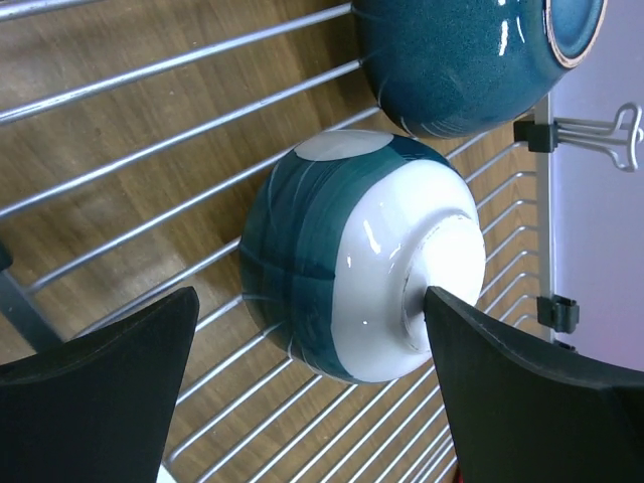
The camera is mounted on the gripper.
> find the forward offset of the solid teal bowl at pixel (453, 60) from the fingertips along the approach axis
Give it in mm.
Roughly 77 mm ahead of the tips.
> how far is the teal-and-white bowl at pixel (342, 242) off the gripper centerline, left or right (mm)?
Close to 12 mm to the right.
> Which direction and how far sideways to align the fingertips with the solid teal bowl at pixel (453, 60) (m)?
0.059 m to the right or so.
